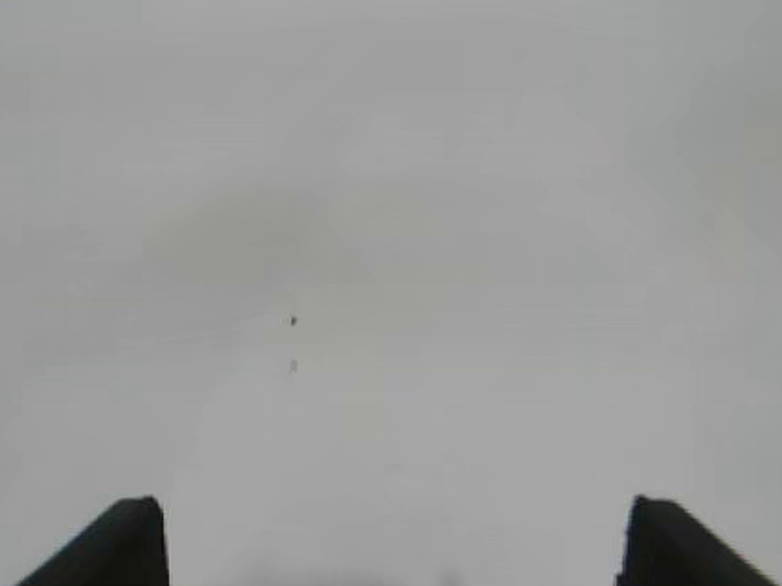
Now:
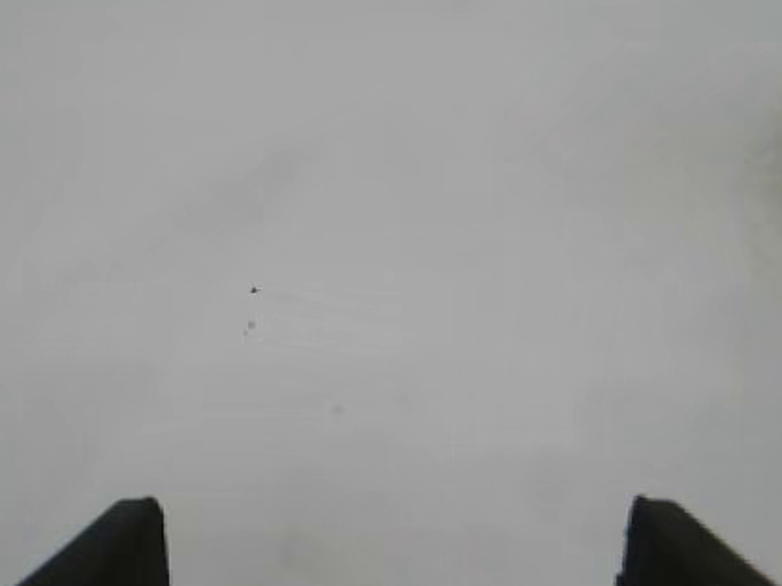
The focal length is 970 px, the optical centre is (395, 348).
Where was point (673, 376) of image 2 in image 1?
[769, 427]
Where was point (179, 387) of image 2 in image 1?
[233, 434]
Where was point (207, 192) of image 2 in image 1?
[246, 178]
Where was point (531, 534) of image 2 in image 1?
out of view
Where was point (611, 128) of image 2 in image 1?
[711, 76]
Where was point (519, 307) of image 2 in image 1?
[597, 333]
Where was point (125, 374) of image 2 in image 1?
[176, 417]
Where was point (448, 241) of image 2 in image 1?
[517, 243]
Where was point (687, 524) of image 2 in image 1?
on the gripper
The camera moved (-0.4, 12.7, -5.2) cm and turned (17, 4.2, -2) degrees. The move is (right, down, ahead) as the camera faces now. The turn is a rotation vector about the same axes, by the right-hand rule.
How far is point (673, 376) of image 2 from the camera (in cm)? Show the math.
Match in image 1: (769, 427)
Lens distortion: small
Corrected for the turn = (769, 427) rotated by (-17, -4.2, 2) degrees = (705, 740)
Parallax in y = 740 − 376 = 364 px
Pixels from centre = 740 − 348 = 392 px
Depth = (focal length × move down − pixels from centre × move ahead) / parallax = (970 × 12.7 − 392 × (-5.2)) / 364 = (12319 − (-2038.4)) / 364 = 14357.4 / 364 = 39.4 cm
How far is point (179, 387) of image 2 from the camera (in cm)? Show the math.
Match in image 1: (233, 434)
Lens distortion: small
Corrected for the turn = (233, 434) rotated by (-17, -4.2, 2) degrees = (135, 737)
Parallax in y = 737 − 387 = 350 px
Pixels from centre = 737 − 348 = 389 px
Depth = (focal length × move down − pixels from centre × move ahead) / parallax = (970 × 12.7 − 389 × (-5.2)) / 350 = (12319 − (-2022.8)) / 350 = 14341.8 / 350 = 41.0 cm
